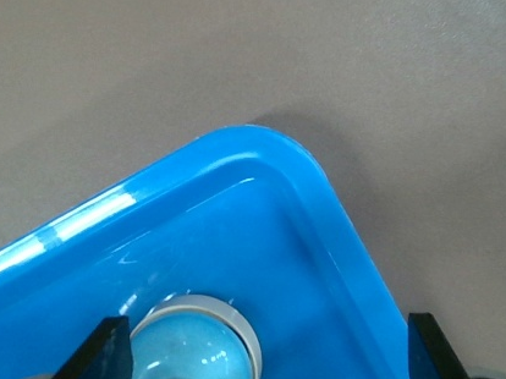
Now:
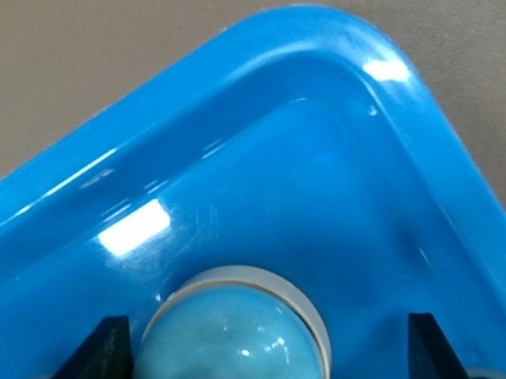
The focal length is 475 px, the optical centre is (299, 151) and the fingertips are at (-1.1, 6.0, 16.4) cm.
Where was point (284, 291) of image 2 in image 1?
[227, 315]
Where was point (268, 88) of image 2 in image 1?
[225, 176]
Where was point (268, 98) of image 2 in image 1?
[225, 180]
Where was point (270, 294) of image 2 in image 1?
[217, 318]
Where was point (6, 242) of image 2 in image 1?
[29, 273]
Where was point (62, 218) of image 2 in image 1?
[72, 255]
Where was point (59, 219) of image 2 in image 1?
[69, 256]
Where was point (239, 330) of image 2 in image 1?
[194, 344]
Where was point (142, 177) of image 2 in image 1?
[133, 229]
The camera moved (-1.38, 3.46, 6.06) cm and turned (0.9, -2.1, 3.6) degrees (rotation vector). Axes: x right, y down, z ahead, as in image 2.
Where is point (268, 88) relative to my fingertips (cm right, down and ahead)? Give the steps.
Same point in image 1: (225, 176)
Lens distortion: small
With the camera's turn undone = (225, 176) rotated by (-0.9, 2.1, -3.6) degrees = (245, 187)
Shift in y = 187 - 88 = 99 px
Pixels from centre = 187 - 151 = 36 px
Depth = (focal length * move down - pixels from centre * move ahead) / shift = (475 * 3.46 - 36 * 6.06) / 99 = (1643.5 - 218.16) / 99 = 1425.34 / 99 = 14.4 cm
Right of the camera = (x - centre x) * depth / focal length = (268 - 299) * 14.4 / 475 = -0.9 cm
Down from the camera = (y - centre y) * depth / focal length = (88 - 151) * 14.4 / 475 = -1.9 cm
Offset = (right, down, depth) - fingertips = (-0.9, -1.9, 14.4) - (-1.1, 6.0, 16.4) = (0.2, -7.9, -2.0) cm
Between the fingers? no
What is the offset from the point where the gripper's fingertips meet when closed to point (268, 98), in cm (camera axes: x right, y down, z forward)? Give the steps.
Same point in image 1: (225, 180)
Lens distortion: small
With the camera's turn undone = (225, 180) rotated by (-0.9, 2.1, -3.6) degrees = (245, 191)
Shift in y = 191 - 98 = 93 px
Pixels from centre = 191 - 151 = 40 px
Depth = (focal length * move down - pixels from centre * move ahead) / shift = (475 * 3.46 - 40 * 6.06) / 93 = (1643.5 - 242.4) / 93 = 1401.1 / 93 = 15.1 cm
Right of the camera = (x - centre x) * depth / focal length = (268 - 299) * 15.1 / 475 = -1.0 cm
Down from the camera = (y - centre y) * depth / focal length = (98 - 151) * 15.1 / 475 = -1.7 cm
Offset = (right, down, depth) - fingertips = (-1.0, -1.7, 15.1) - (-1.1, 6.0, 16.4) = (0.1, -7.7, -1.3) cm
Between the fingers? no
